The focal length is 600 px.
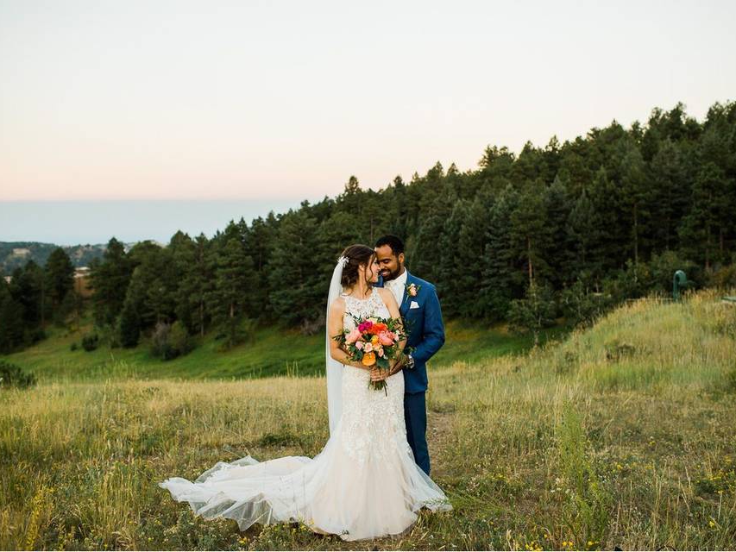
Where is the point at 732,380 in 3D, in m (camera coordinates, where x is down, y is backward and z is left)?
(1.83, -10.26, -6.36)

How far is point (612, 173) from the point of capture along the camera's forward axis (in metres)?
65.6

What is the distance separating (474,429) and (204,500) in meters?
3.78

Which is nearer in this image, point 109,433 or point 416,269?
point 109,433

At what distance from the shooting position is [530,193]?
59140 millimetres

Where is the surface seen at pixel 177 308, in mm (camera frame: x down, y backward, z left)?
(3798, -70779, 22339)

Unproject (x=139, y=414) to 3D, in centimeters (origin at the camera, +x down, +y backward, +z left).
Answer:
(208, -907, 343)

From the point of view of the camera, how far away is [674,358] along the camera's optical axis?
42.8 feet

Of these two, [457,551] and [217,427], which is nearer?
[457,551]

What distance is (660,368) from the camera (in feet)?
39.9

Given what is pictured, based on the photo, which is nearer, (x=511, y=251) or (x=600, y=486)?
(x=600, y=486)

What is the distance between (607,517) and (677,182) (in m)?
58.2

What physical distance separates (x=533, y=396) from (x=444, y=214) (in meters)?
63.8

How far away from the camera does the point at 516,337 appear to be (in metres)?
48.9

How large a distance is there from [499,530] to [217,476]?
286 centimetres

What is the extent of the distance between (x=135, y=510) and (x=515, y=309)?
4261 centimetres

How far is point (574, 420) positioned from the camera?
456 cm

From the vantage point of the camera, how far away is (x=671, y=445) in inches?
281

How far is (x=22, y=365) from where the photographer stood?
66.2 meters

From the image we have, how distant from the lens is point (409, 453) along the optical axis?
5511mm

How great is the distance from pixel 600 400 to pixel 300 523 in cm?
650

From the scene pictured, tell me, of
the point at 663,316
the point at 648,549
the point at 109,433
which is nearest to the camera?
the point at 648,549

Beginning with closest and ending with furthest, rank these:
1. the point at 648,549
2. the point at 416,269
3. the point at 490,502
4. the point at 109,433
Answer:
1. the point at 648,549
2. the point at 490,502
3. the point at 109,433
4. the point at 416,269
